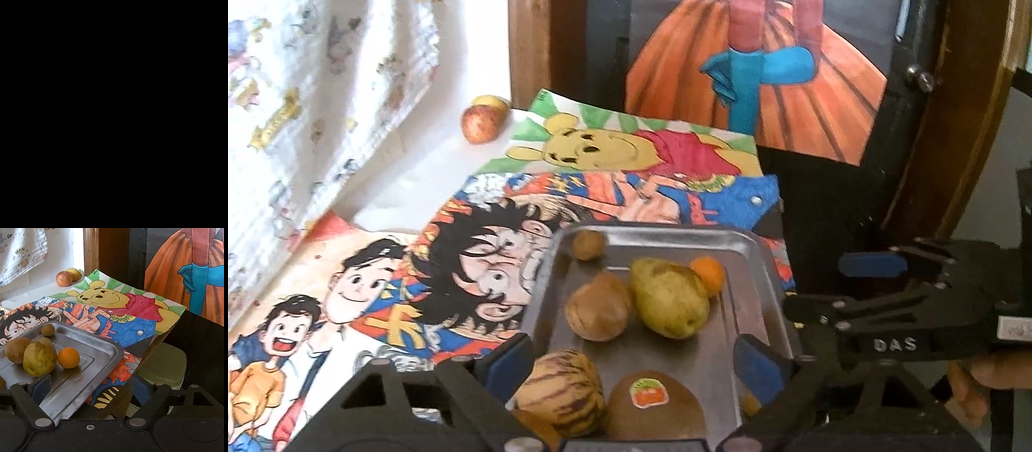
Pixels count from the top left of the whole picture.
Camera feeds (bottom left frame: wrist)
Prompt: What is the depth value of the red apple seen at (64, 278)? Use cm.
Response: 56.1 cm.

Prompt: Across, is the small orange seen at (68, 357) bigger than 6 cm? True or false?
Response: False.

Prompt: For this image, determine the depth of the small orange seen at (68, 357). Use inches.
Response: 9.2 in.

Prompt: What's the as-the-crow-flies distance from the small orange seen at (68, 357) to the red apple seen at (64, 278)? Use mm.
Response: 414 mm.

